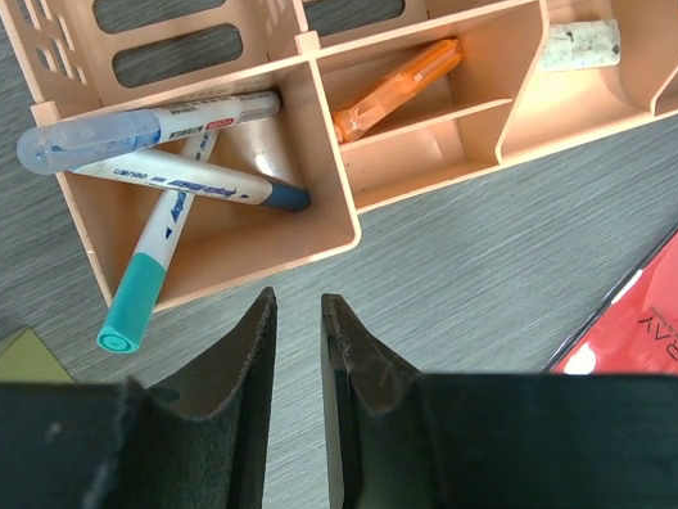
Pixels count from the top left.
**Give the depth of the spot at pixel (80, 320) relative to the camera. Report lengths in mm.**
Around 237 millimetres

**Which lies at a shorter distance from the camera: the spot at pixel (326, 37) or the spot at pixel (338, 379)?**
The spot at pixel (338, 379)

**From where this photo was taken, how far away is the spot at pixel (545, 225)? Report lengths in mm.**
Around 281 millimetres

**Give an estimate of the distance between the spot at pixel (326, 37) and the spot at pixel (608, 219). Report lengths in mm.**
Around 186 millimetres

**For this image, determine the depth of the spot at pixel (608, 219). Report lengths in mm.**
Around 289 millimetres

**Which is the more distant of the spot at pixel (619, 221) and the spot at pixel (35, 297)?**
The spot at pixel (619, 221)

